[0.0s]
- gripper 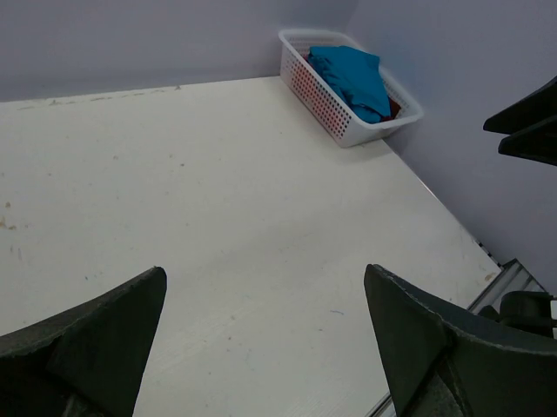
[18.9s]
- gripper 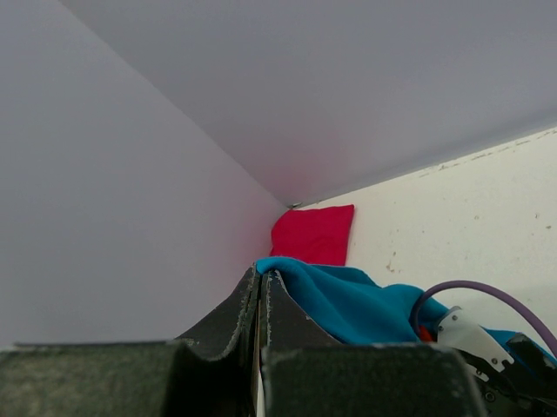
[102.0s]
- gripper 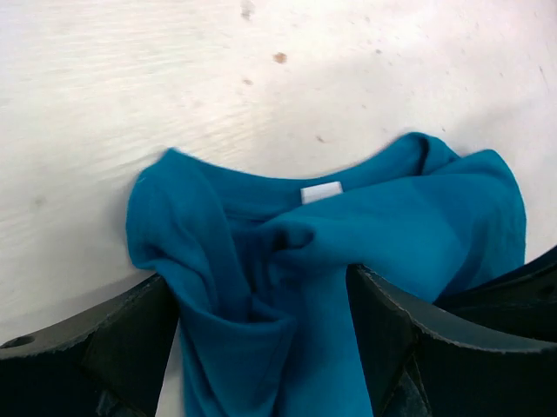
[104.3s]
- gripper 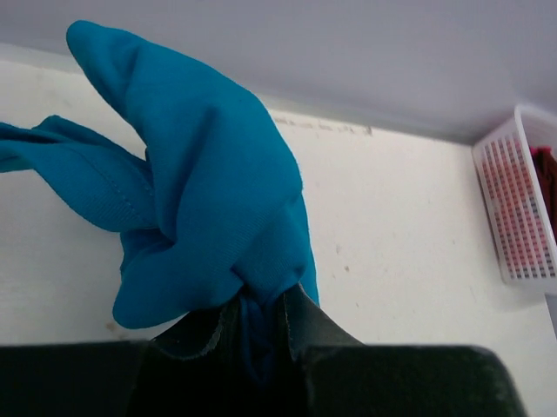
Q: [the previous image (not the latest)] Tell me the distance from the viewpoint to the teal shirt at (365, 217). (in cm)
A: Approx. 16.8 cm.
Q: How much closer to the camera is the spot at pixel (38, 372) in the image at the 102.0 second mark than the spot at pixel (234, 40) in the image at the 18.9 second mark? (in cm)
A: 58.0 cm.
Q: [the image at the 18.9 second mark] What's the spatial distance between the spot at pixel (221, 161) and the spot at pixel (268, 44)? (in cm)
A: Approx. 32.3 cm.
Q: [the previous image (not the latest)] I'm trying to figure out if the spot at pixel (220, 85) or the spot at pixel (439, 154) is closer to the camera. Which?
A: The spot at pixel (220, 85).
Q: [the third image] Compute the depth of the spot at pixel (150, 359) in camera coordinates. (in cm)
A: Approx. 11.0 cm.
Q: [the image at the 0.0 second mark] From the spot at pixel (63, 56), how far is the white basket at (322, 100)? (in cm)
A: Approx. 50.5 cm.
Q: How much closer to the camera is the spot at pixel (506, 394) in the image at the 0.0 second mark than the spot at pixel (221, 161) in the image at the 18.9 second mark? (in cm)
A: 80.7 cm.
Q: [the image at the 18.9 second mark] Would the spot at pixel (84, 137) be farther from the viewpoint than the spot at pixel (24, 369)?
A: Yep.
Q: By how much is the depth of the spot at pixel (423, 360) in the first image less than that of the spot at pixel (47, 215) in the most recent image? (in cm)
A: 18.0 cm.
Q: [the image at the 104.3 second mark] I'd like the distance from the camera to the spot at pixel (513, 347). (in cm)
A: Approx. 58.0 cm.
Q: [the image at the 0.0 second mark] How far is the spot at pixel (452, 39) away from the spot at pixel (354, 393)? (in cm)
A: Approx. 76.3 cm.
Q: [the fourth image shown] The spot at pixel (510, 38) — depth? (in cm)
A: Approx. 42.5 cm.
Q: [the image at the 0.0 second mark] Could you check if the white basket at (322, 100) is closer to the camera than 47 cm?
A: Nope.
